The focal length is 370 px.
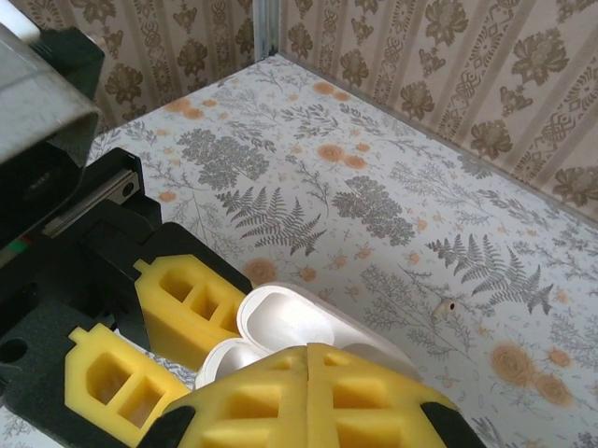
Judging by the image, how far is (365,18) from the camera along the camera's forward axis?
0.624m

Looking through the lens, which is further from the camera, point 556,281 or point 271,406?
point 556,281

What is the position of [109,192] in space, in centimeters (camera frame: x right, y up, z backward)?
(-6.9, 1.1, -13.0)

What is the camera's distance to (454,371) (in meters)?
0.374

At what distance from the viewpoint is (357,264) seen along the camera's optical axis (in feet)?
1.471

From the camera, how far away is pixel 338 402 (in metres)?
0.071

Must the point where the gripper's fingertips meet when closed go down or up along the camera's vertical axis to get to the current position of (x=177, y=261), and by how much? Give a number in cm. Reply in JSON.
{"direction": "up", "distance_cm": 2.3}

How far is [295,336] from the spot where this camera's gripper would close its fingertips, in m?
0.013

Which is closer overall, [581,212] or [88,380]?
[88,380]

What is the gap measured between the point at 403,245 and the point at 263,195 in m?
0.199

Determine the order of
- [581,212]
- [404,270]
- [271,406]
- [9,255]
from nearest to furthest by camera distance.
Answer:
[271,406] → [9,255] → [404,270] → [581,212]

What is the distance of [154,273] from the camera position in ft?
0.369

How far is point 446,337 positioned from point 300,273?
177 mm

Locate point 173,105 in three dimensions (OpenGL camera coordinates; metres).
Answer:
(-0.221, 0.203, -0.624)

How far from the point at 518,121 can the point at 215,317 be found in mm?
583

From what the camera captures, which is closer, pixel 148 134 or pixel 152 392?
pixel 152 392

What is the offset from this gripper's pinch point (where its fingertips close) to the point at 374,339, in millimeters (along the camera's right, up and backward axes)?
(20, 2, -12)

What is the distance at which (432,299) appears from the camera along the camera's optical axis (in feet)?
1.395

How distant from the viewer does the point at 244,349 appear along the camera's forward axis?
0.107 meters

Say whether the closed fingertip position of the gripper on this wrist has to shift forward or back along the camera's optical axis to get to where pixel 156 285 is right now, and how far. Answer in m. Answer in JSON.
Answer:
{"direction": "forward", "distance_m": 0.018}

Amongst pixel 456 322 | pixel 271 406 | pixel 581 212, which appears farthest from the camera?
pixel 581 212

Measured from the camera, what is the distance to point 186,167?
534 millimetres

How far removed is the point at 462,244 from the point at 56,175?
479 millimetres

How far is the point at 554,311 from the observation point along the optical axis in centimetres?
42.5

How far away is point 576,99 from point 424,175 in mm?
214

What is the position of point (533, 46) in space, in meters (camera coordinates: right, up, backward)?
(0.308, 0.236, -0.479)

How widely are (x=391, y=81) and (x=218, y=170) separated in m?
0.357
